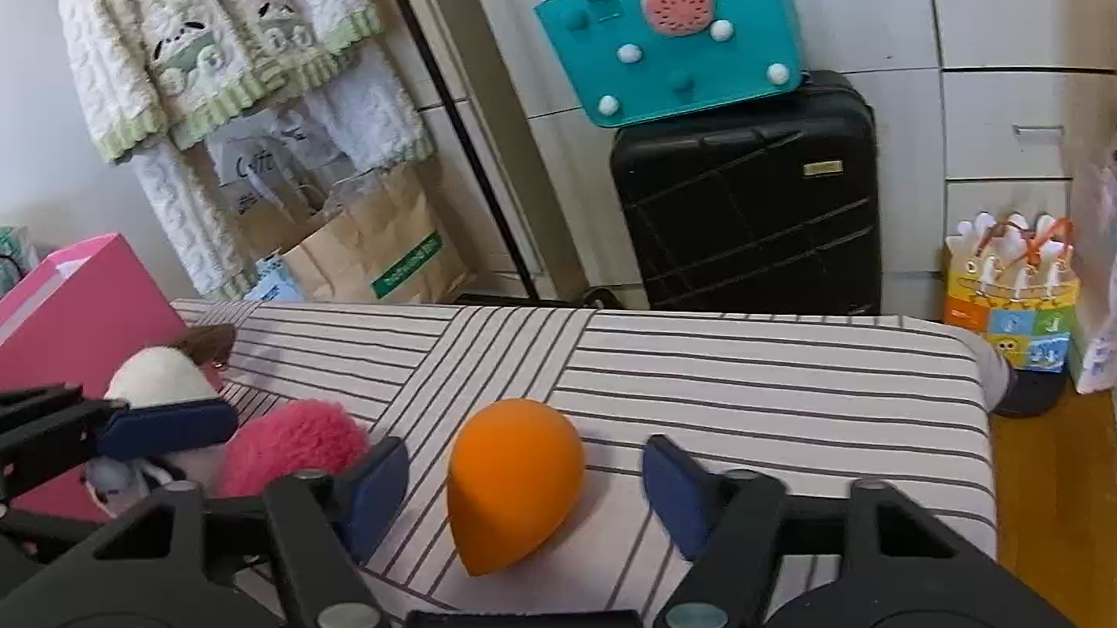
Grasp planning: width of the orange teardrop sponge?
Maybe 3.7 centimeters.

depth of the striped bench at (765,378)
I'd say 17.9 centimeters.

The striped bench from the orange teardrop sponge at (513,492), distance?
My estimate is 9.1 centimeters.

